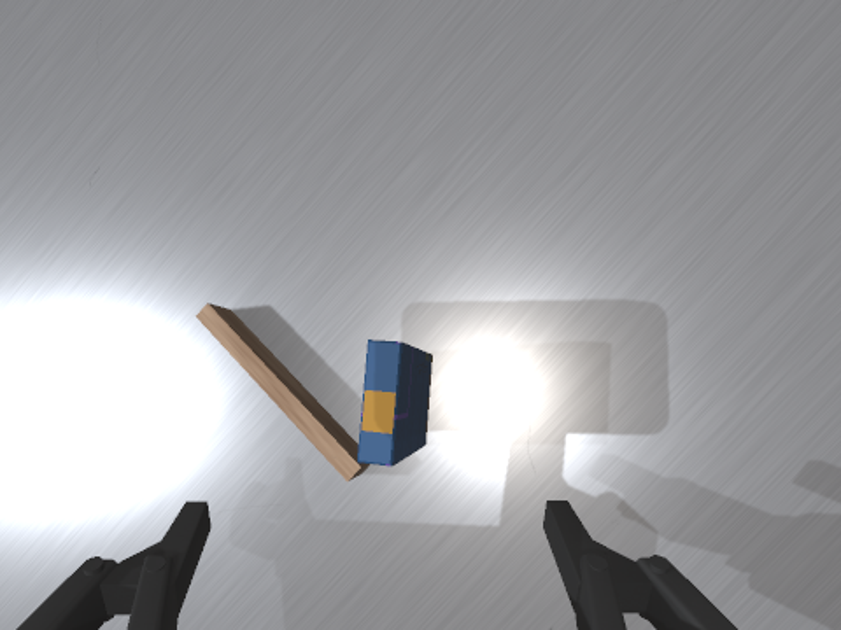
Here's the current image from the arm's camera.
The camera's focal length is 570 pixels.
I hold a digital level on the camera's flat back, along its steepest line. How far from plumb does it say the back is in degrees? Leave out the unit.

78

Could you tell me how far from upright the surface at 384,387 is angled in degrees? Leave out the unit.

90

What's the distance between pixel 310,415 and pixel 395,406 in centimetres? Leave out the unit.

7

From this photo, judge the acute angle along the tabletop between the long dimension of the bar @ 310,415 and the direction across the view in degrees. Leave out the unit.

44

